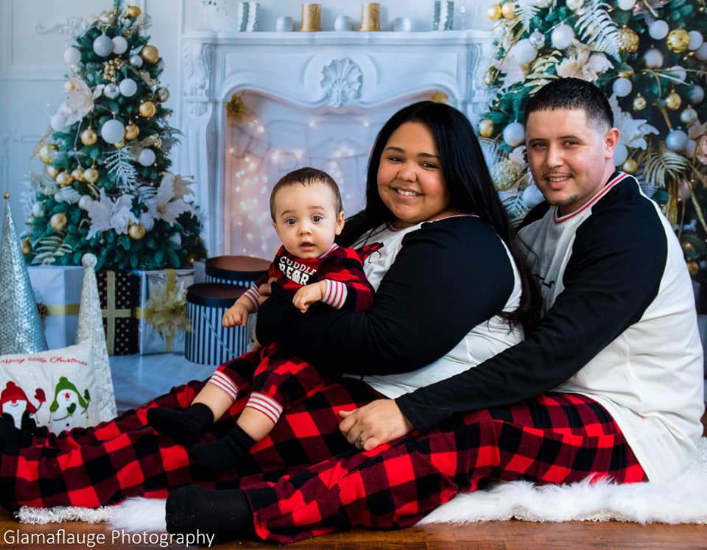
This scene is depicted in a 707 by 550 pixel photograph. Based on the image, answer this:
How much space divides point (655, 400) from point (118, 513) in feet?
4.10

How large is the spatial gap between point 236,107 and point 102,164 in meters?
0.60

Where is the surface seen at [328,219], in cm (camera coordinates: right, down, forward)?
(-6, -13, 181)

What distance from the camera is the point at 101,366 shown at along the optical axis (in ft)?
8.32

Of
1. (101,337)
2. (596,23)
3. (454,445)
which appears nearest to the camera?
(454,445)

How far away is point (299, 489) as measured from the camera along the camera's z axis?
1570mm

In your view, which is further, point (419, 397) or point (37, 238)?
point (37, 238)

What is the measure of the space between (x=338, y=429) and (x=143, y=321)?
1725mm

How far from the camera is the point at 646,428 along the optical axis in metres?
1.79

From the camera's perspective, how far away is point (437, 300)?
1.68 meters

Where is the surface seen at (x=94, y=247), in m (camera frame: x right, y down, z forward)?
(-1.09, -0.12, 3.21)

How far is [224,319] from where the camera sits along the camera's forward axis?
1966 millimetres

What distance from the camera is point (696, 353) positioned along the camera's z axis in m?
1.86

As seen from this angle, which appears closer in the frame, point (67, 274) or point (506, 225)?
point (506, 225)

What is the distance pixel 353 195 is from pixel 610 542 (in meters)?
1.94

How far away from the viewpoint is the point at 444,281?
1.69 metres

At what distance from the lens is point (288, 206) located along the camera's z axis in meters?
1.80

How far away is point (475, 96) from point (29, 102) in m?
1.84

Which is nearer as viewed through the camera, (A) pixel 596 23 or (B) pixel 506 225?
(B) pixel 506 225

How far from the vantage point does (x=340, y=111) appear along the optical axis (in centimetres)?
317

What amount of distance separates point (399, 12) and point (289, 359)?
6.00 feet

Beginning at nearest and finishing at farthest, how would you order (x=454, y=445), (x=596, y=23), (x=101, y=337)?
(x=454, y=445) → (x=101, y=337) → (x=596, y=23)

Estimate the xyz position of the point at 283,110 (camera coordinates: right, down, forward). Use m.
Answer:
(-0.30, -0.69, 3.19)
